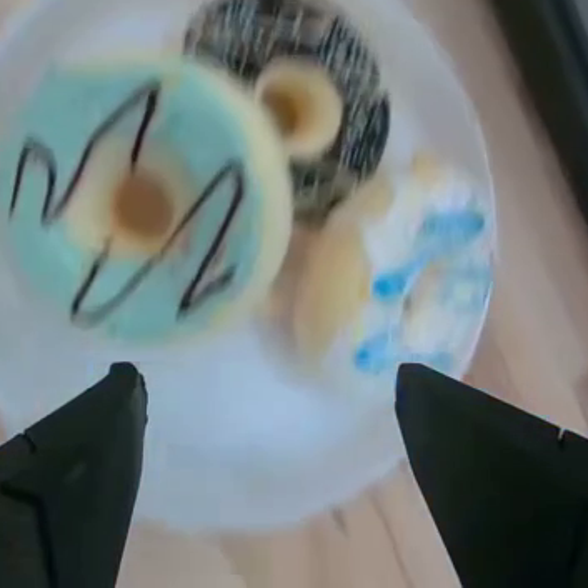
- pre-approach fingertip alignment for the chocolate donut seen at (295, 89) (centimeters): 1.2 to the right and 5.6 up
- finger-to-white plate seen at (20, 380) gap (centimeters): 8.7
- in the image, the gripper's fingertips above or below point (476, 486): above
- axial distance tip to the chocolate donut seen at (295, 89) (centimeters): 8.7
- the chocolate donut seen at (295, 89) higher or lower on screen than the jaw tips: higher
